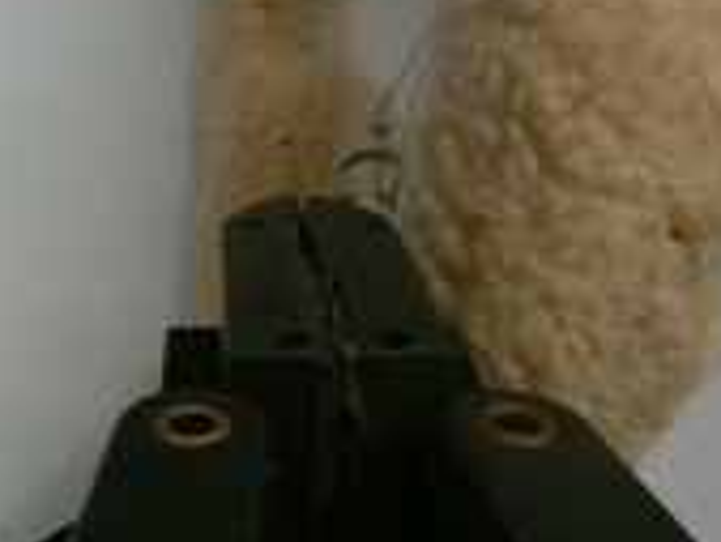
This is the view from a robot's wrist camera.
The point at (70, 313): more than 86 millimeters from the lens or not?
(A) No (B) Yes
B
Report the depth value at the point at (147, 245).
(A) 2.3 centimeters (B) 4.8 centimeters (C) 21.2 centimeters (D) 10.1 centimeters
C
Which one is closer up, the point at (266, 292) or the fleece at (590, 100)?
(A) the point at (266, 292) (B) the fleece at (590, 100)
A
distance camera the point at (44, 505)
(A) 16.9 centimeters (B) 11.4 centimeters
A
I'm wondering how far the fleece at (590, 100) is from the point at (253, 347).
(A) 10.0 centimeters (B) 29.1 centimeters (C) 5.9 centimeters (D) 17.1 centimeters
C
